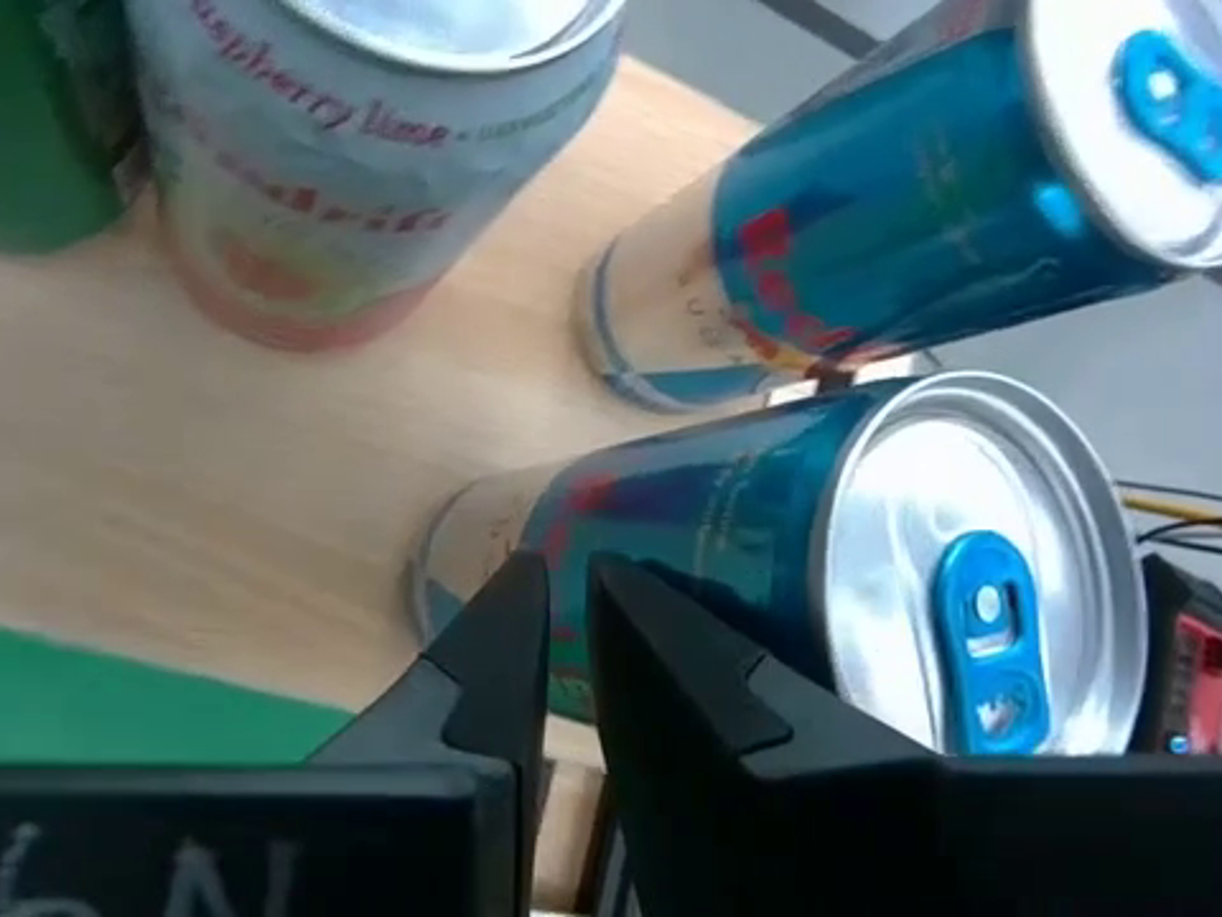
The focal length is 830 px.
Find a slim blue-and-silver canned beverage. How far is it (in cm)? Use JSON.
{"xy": [884, 518], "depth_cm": 9.8}
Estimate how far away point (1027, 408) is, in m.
0.11
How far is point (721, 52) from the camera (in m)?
1.50
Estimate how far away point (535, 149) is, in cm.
10.6
